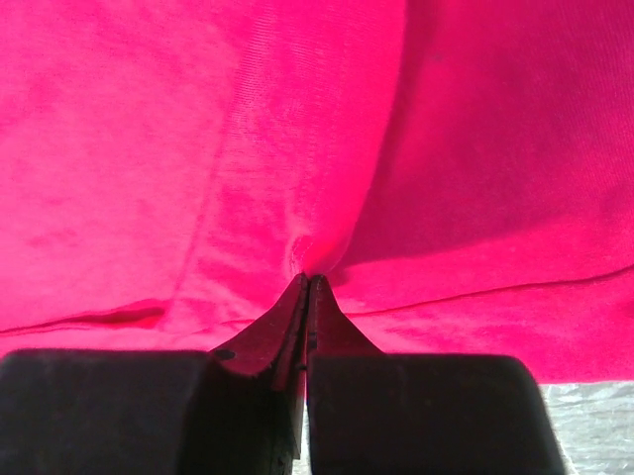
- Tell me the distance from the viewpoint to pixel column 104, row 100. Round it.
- Approx. 0.13 m
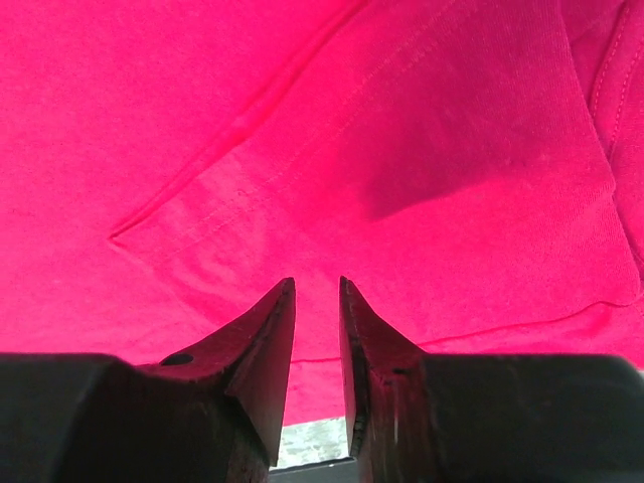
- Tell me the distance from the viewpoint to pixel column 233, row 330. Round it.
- Approx. 0.09 m
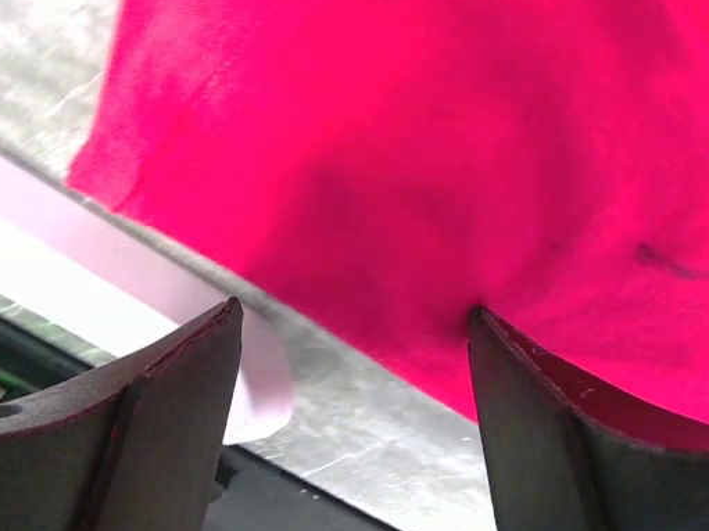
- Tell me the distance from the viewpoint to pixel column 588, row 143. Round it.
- Approx. 0.11 m
